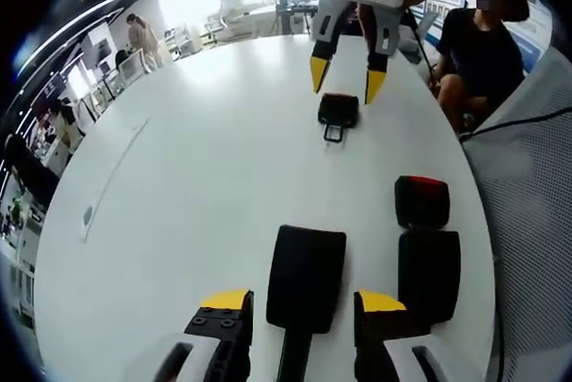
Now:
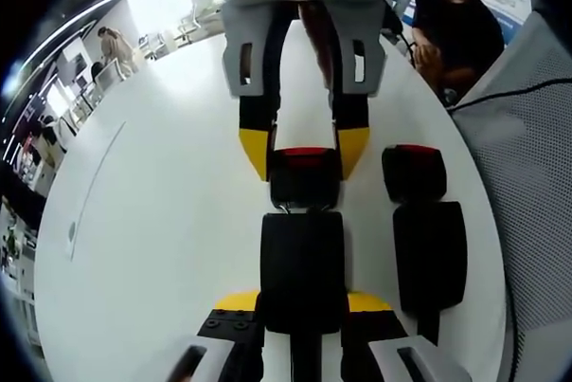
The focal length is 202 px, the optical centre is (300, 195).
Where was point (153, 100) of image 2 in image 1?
[179, 98]
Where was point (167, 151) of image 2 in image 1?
[192, 152]
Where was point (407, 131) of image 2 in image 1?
[420, 160]
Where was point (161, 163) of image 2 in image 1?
[185, 163]
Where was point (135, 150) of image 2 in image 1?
[159, 146]
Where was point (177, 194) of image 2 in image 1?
[200, 196]
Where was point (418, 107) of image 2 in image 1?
[433, 137]
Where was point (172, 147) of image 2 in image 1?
[198, 149]
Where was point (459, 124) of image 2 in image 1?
[470, 156]
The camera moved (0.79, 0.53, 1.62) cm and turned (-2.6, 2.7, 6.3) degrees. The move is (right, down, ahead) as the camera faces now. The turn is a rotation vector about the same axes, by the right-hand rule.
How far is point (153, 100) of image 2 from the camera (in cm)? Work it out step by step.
In image 1: (179, 98)
Lens distortion: too large to triangulate
Depth: about 29.5 cm
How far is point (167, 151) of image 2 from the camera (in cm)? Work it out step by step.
In image 1: (192, 152)
Lens distortion: too large to triangulate
Depth: about 20.7 cm
